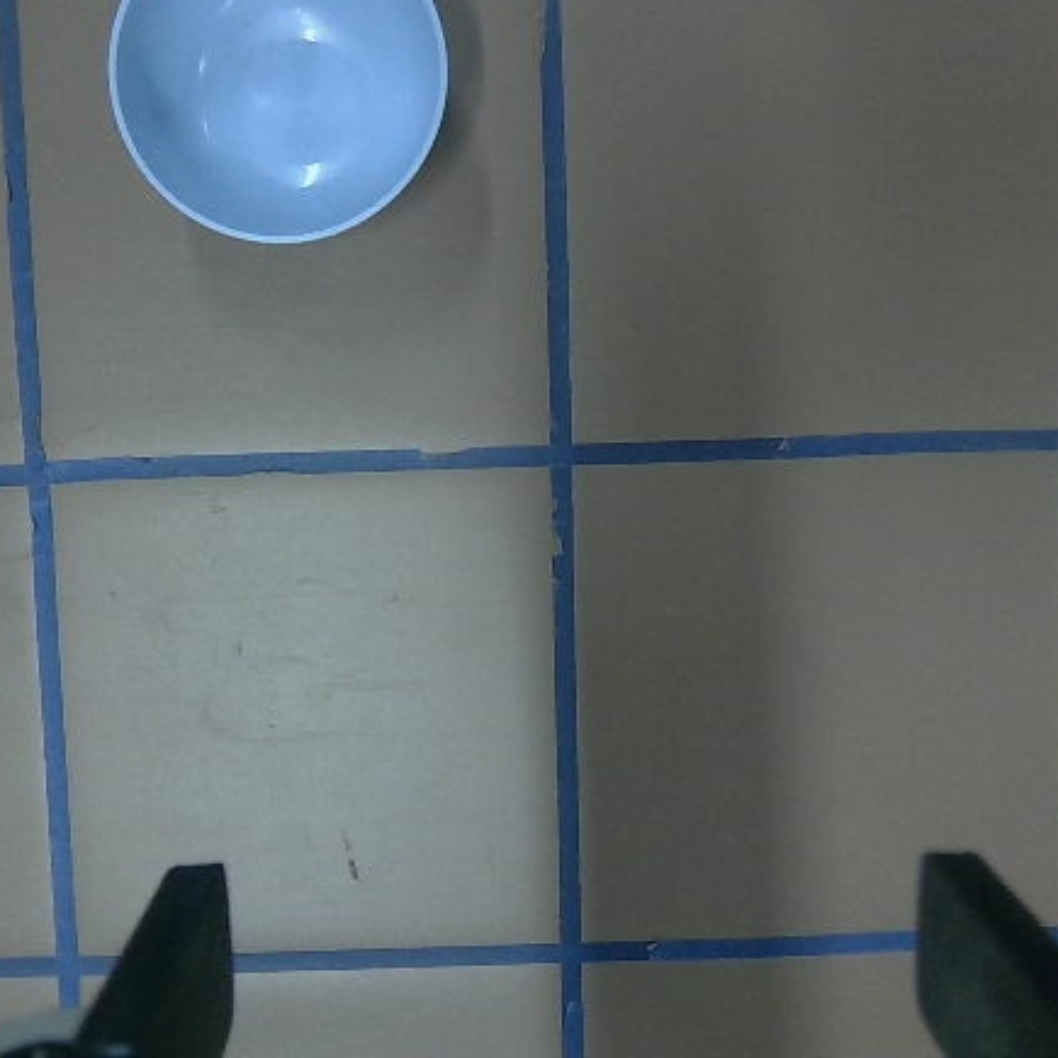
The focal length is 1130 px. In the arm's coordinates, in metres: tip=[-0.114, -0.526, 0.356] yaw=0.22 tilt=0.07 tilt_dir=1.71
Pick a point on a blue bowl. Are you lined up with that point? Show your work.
Blue bowl: at (280, 69)
Spot straight below the gripper: (507, 565)
Error right in the picture ≈ -0.097 m
Error up in the picture ≈ 0.223 m
Picture right, in the arm's axes = (cos(yaw), sin(yaw)) = (cos(0.22), sin(0.22)) = (0.976, 0.218)
Picture up, in the arm's axes = (-sin(yaw), cos(yaw)) = (-0.218, 0.976)
Move = error right × picture right + error up × picture up = -0.097 × (0.976, 0.218) + 0.223 × (-0.218, 0.976) = (-0.143, 0.197) m
Target = tip + move = (-0.114, -0.526) + (-0.143, 0.197) = (-0.257, -0.329) m
Length of the move = √((-0.143)² + 0.197²) = 0.243 m
Lined up (within 0.02 m)? 0.243 ≥ 0.02, so no
